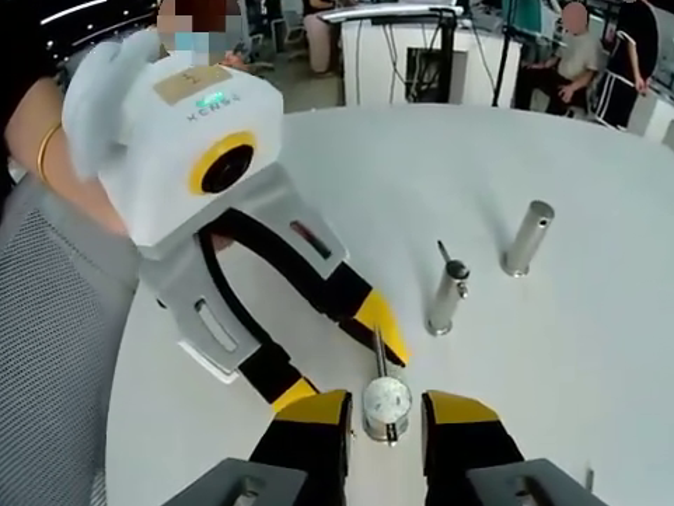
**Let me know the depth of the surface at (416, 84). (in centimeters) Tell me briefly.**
The surface at (416, 84) appears at a camera distance of 219.5 cm.

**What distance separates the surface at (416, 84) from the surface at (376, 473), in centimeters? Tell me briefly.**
Going straight from the surface at (416, 84) to the surface at (376, 473) covers 267.1 cm.

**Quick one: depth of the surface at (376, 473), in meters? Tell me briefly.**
The surface at (376, 473) lies at roughly 0.133 m from the camera.

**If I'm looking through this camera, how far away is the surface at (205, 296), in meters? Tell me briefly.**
From the lens, the surface at (205, 296) is about 0.121 m away.

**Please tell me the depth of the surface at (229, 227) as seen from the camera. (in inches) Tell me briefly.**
From where the picture was taken, the surface at (229, 227) is about 5.6 in away.

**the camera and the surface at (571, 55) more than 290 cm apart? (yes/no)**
No

